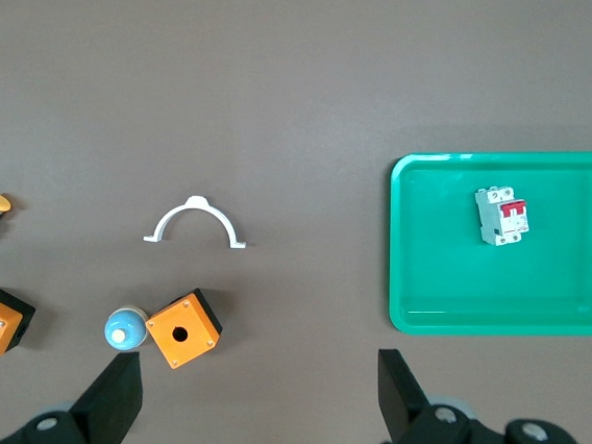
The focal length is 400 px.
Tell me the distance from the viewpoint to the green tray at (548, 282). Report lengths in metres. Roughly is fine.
0.60

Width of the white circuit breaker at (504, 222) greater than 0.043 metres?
yes

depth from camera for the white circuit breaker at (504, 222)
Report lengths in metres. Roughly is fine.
0.53

